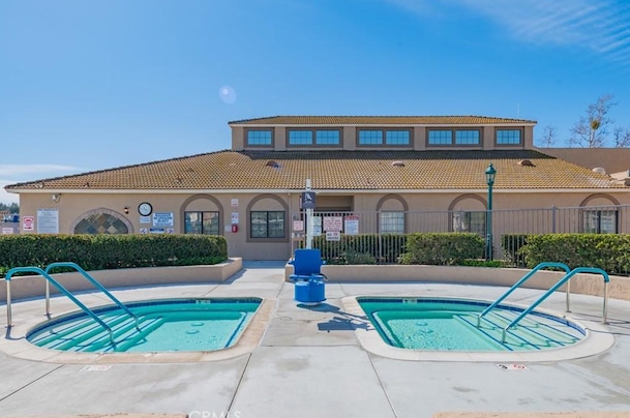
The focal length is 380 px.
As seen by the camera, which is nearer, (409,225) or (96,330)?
(96,330)

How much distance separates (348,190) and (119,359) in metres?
14.0

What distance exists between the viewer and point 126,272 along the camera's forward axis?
1249 cm

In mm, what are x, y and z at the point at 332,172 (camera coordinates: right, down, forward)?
(962, -2014, 20865)

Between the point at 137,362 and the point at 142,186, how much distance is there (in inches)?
574

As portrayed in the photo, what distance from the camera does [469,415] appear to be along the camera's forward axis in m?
2.72

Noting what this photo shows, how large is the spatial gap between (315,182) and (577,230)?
12.8m

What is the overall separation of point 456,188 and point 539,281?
746 centimetres

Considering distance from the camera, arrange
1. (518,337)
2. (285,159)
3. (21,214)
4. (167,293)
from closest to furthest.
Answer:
1. (518,337)
2. (167,293)
3. (21,214)
4. (285,159)

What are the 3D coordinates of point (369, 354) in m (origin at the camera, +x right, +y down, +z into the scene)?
(0.87, 2.30, 6.07)

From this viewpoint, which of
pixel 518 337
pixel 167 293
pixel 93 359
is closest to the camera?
pixel 93 359

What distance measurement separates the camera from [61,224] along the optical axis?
1850 centimetres

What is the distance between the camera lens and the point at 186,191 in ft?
61.1

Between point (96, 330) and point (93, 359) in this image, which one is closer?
point (93, 359)

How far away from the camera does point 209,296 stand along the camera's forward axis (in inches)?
423

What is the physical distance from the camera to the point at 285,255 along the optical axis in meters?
19.0

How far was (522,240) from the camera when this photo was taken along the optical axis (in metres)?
13.3

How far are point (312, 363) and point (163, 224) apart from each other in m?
15.3

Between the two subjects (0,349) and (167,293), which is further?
(167,293)

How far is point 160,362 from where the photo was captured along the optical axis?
18.6 ft

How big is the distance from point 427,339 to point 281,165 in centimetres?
1582

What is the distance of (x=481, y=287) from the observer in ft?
40.3

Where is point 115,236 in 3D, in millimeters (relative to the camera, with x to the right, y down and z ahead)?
(-6787, 927, 12972)
